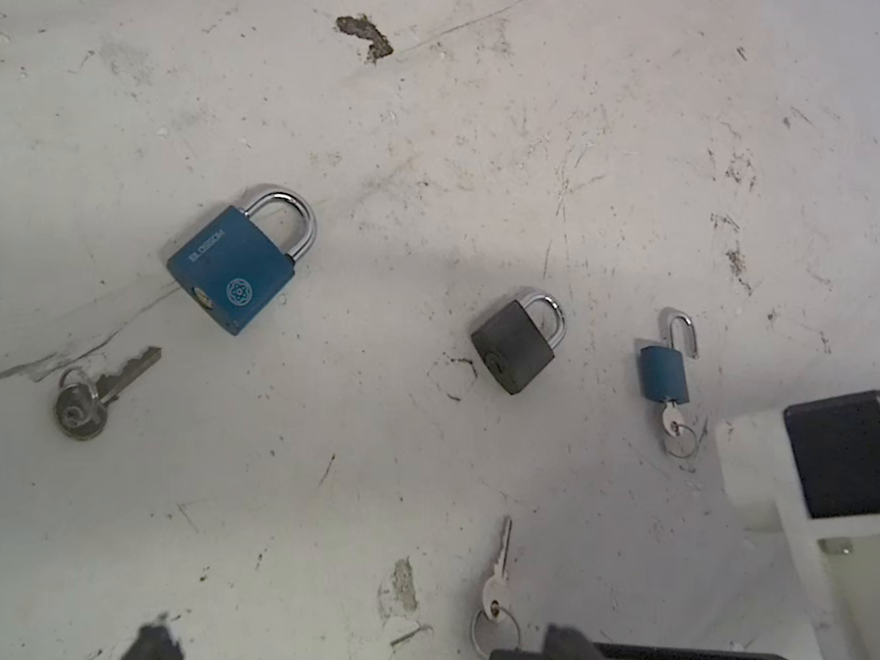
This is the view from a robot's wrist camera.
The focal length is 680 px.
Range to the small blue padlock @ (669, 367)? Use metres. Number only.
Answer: 0.34
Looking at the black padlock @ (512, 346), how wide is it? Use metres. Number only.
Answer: 0.03
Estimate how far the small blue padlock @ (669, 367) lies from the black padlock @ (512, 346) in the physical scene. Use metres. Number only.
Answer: 0.09
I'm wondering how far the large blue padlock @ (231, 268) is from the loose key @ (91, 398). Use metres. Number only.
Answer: 0.07
